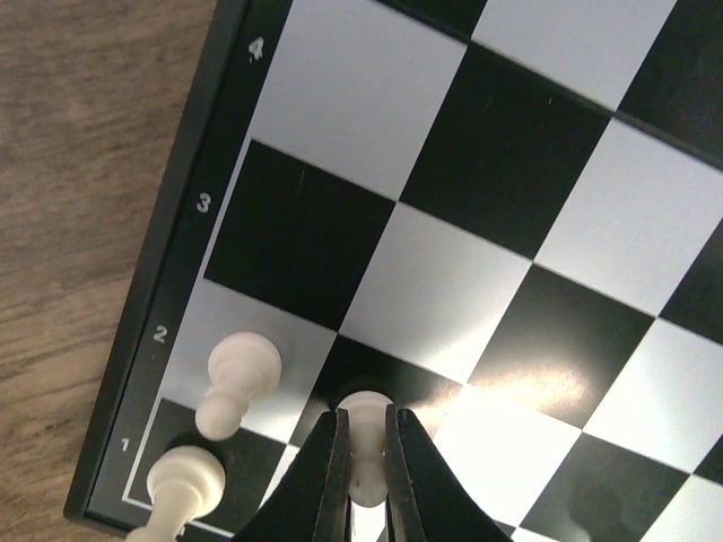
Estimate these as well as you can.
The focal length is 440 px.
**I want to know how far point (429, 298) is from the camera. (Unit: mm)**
96

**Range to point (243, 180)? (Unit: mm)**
89

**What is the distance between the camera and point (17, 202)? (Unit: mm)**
107

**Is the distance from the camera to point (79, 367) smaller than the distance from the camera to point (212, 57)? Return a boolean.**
false

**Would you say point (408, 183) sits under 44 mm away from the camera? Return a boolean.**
false

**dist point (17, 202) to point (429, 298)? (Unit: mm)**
102

